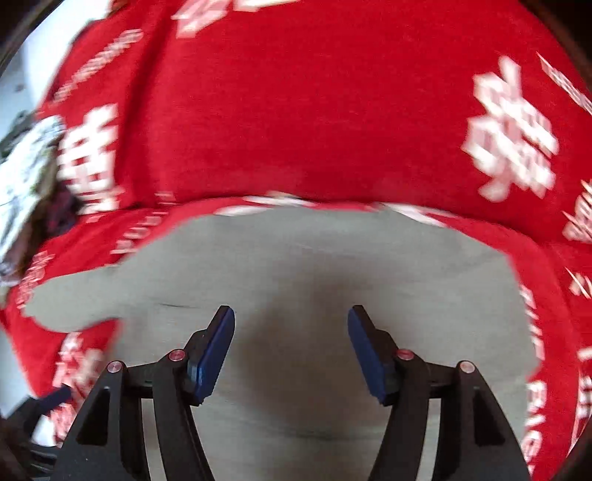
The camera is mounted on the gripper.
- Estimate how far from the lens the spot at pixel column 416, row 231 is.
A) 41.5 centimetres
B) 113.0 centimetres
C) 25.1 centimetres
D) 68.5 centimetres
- C)
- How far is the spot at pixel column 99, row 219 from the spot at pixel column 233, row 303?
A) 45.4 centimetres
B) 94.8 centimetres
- A)
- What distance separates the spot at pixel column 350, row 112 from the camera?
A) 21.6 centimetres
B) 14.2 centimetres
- A)
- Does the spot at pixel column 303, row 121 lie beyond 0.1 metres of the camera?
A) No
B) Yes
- B)
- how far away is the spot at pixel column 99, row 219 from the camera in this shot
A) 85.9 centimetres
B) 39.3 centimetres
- B)
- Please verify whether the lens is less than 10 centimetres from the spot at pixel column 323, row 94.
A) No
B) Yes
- A)
